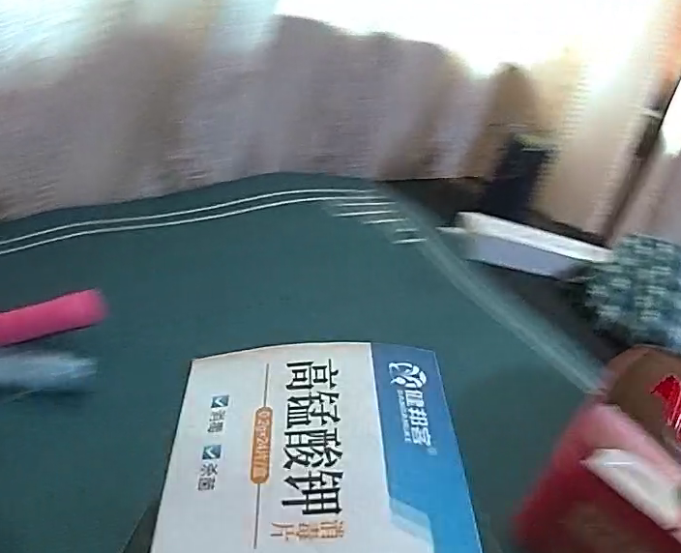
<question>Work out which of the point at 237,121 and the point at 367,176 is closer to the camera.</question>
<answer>the point at 237,121</answer>
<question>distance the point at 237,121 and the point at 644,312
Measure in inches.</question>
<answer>14.7 inches</answer>
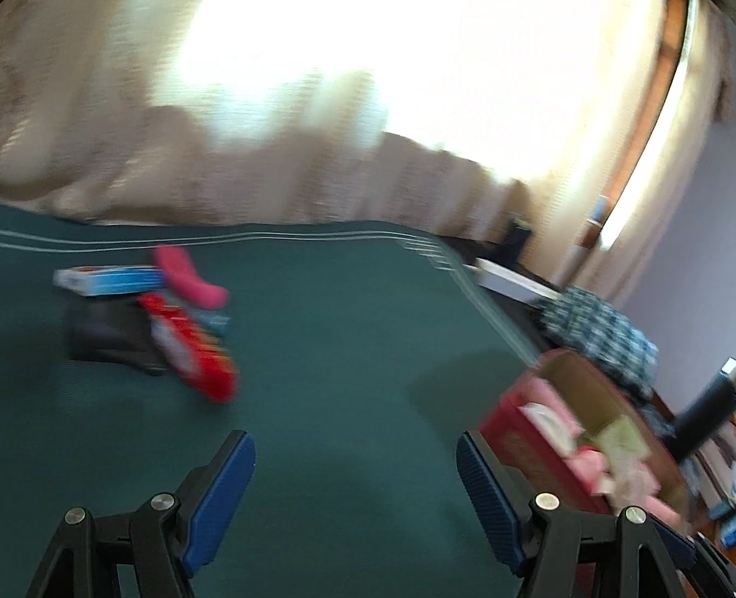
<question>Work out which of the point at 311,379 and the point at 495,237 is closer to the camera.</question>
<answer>the point at 311,379</answer>
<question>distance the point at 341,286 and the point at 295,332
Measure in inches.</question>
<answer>3.8 inches</answer>
